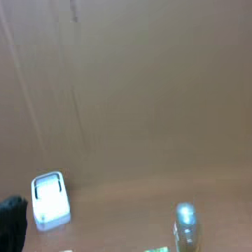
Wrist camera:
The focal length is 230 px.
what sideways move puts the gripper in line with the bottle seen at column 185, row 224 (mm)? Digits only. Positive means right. 59
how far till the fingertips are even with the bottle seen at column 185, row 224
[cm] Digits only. 18.4
